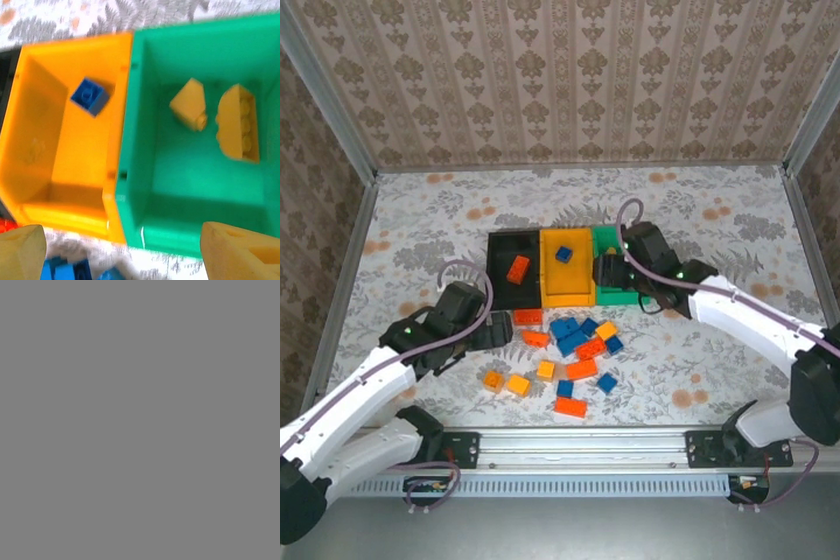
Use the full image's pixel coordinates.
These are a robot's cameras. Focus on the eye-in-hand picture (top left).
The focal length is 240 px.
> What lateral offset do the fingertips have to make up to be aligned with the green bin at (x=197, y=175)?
Right 73 millimetres.
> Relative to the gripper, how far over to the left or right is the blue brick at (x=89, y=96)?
Left 34 millimetres.
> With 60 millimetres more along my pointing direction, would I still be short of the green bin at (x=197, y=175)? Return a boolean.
True
